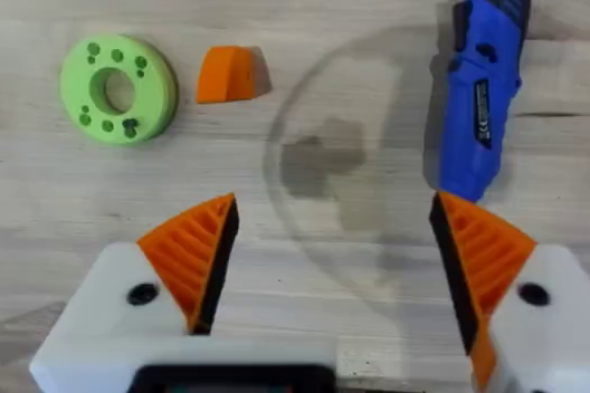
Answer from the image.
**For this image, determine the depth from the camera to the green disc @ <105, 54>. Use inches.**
About 13 inches.

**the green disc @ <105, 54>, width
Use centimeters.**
About 9 centimeters.

